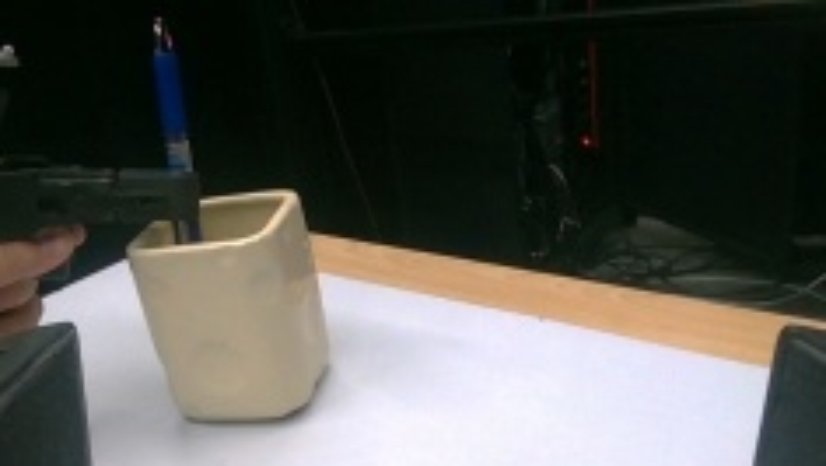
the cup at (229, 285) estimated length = 13.3 centimetres
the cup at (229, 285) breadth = 9.0 centimetres
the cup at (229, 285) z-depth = 38.1 centimetres
